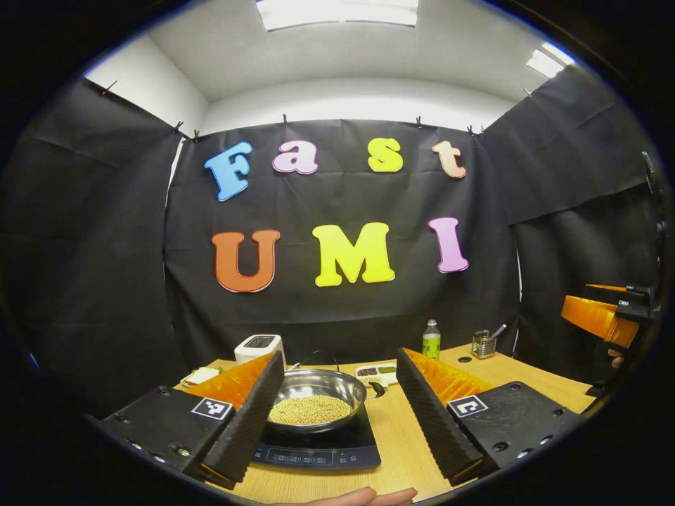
The distance from the camera to the spot at column 177, row 161 comes out to 0.92 m.
The image puts the spot at column 424, row 135 at a depth of 1.05 m.
From the viewpoint of this photo, the spot at column 166, row 155 is 0.82 m away.
The vector from the spot at column 424, row 135 to the spot at column 236, row 338 has a length of 1.52 m.
Seen from the camera, the spot at column 441, row 223 lies at a depth of 0.96 m.
Looking through the camera, the spot at column 374, row 133 is about 1.04 m away.
The depth of the spot at column 392, row 245 is 0.95 m.
